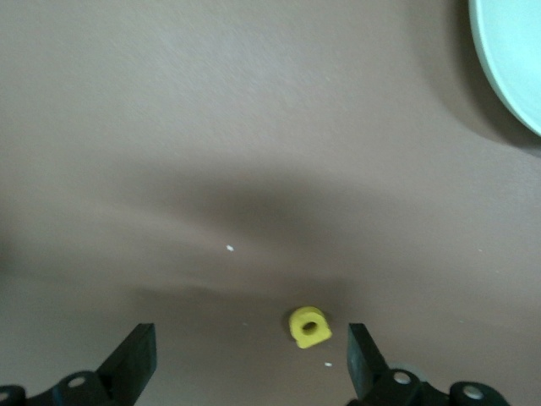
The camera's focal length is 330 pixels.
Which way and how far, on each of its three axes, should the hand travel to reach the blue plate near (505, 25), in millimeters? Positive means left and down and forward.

-139, -160, 30

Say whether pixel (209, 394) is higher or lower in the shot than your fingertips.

lower

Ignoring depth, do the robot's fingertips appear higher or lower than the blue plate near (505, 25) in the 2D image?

lower

